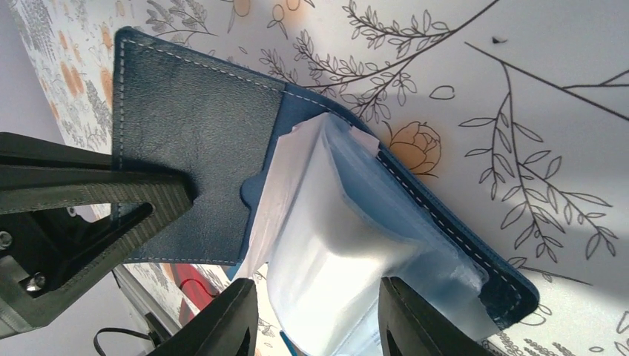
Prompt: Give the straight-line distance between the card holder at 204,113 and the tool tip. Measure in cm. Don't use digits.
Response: Eight centimetres.

